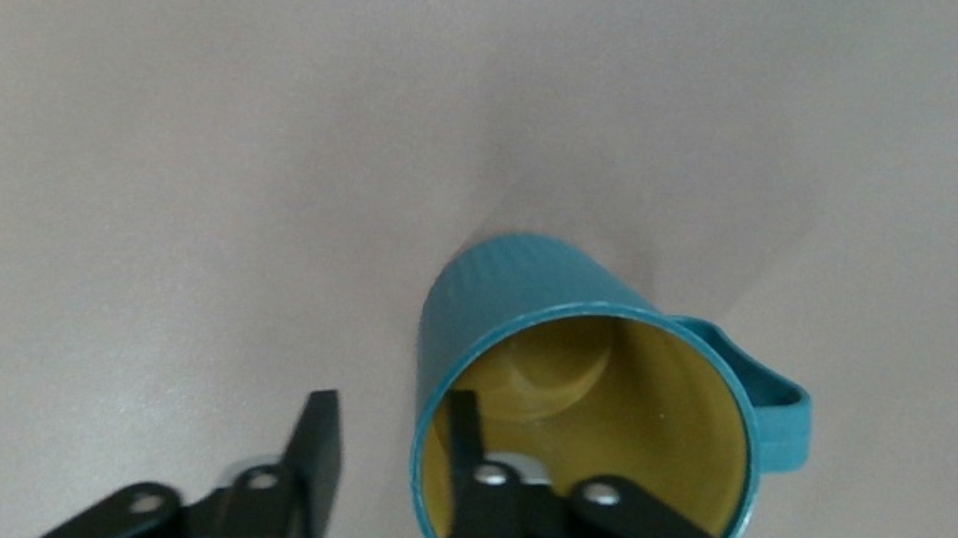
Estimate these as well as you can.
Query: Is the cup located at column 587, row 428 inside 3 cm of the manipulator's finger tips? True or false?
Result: False.
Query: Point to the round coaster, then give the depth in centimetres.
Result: This photo doesn't show any round coaster.
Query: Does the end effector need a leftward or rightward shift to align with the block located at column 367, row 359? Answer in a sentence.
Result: I'd need a view that shows the block, and this one doesn't.
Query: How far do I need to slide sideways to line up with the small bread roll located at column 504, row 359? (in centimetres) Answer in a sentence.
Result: This image doesn't seem to have a small bread roll in it.
